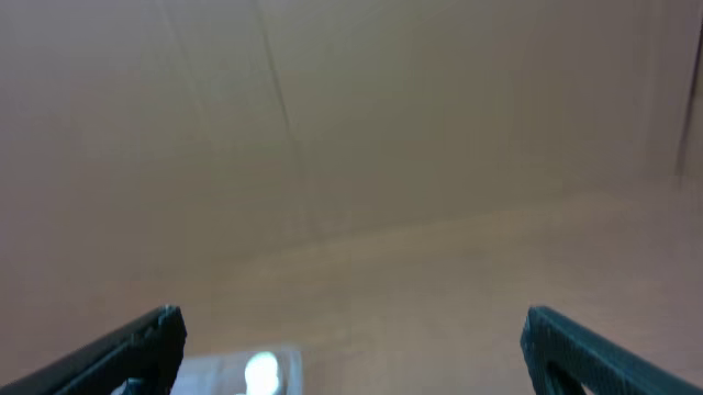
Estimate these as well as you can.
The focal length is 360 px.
Query: In terms of depth, which comes first from the camera: the spot at column 402, row 38 or the spot at column 58, row 201?
Result: the spot at column 402, row 38
Query: Tell which is farther away: the spot at column 602, row 236 or the spot at column 258, row 375.
Result: The spot at column 602, row 236 is the more distant one.
Query: What is the depth value of the spot at column 320, row 128?
Result: I'd estimate 61.4 centimeters.
Query: Report the depth value at the spot at column 674, row 25.
Result: Depth: 54.4 centimeters.
Query: Distance, the spot at column 602, row 236 to the spot at column 674, row 25?
Result: Best guess: 34.5 centimeters.
Query: Tell me if the spot at column 35, row 103 is nearer to the camera than 24 centimeters.
Result: no
Query: Could you work out the distance between the spot at column 35, row 103 and the spot at column 402, row 38?
Result: Around 61.6 centimeters, point to point.
